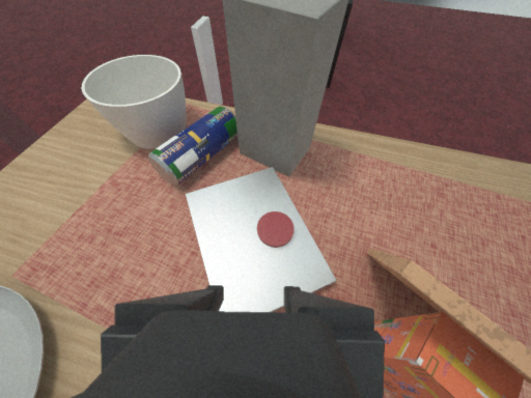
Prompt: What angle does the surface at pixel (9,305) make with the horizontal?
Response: Approximately 27 deg.

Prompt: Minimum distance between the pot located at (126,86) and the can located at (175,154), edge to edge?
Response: Approximately 2.2 cm.

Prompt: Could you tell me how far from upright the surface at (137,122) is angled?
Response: Approximately 9 deg.

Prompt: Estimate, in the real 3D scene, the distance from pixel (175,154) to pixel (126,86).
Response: Approximately 18.0 cm.

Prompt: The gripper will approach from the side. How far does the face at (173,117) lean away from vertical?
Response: Approximately 12 deg.

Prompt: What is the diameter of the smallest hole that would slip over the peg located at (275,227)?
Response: Approximately 4.5 cm.

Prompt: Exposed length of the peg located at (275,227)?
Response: Approximately 0.7 cm.

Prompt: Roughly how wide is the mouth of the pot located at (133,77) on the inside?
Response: Approximately 12.1 cm.

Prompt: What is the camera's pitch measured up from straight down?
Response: Approximately 32 deg.

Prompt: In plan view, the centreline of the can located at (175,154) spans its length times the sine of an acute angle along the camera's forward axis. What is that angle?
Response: Approximately 53 deg.

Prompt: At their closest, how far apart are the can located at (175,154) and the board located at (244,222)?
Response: Approximately 1.9 cm.

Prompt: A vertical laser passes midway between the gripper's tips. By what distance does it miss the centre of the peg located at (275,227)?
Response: Approximately 9.2 cm.

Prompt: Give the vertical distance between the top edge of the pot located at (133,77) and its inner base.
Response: Approximately 8.7 cm.

